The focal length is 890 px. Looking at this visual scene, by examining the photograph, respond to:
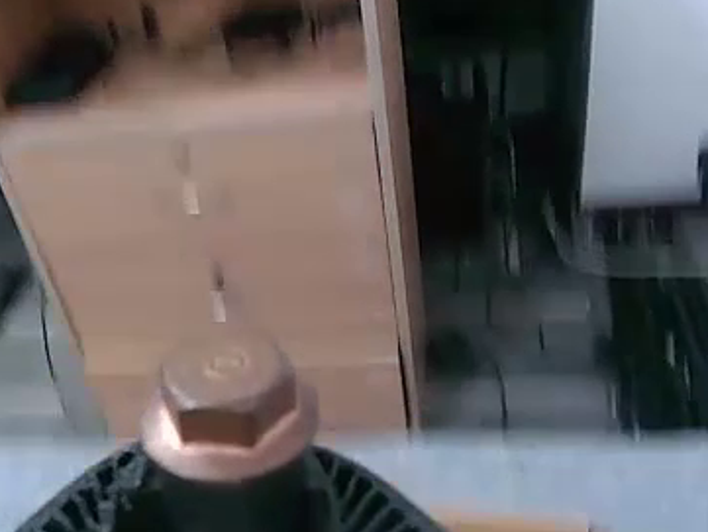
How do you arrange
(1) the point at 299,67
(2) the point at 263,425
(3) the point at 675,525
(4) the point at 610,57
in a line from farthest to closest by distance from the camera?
(4) the point at 610,57 > (1) the point at 299,67 > (3) the point at 675,525 > (2) the point at 263,425

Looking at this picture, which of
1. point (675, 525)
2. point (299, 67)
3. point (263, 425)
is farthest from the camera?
point (299, 67)

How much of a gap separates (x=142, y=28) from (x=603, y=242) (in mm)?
834

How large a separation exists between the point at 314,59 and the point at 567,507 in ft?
2.52

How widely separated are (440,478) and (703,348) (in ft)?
3.05

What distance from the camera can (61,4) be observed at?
1199 mm

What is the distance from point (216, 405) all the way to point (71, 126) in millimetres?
979

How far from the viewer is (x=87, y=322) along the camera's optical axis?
1.20 metres

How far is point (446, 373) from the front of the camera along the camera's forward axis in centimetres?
140.5

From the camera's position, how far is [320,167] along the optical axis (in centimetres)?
105.1

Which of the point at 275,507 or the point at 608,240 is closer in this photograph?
the point at 275,507

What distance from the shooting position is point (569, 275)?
1533mm

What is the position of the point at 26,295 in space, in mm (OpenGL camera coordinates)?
(-635, -56, -1690)

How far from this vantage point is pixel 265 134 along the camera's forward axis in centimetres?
102.7

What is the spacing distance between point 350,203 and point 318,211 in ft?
0.13

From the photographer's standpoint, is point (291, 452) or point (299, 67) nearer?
point (291, 452)

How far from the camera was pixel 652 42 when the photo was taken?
1.33 metres

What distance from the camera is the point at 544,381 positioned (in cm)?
136.7

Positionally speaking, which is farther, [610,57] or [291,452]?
[610,57]

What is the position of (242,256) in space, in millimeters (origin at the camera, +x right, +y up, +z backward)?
(-143, 13, -1132)

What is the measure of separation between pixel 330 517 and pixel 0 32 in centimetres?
111.2

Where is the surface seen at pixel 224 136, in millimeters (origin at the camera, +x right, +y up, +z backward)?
(-150, 149, -1028)

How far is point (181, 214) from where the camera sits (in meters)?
1.09
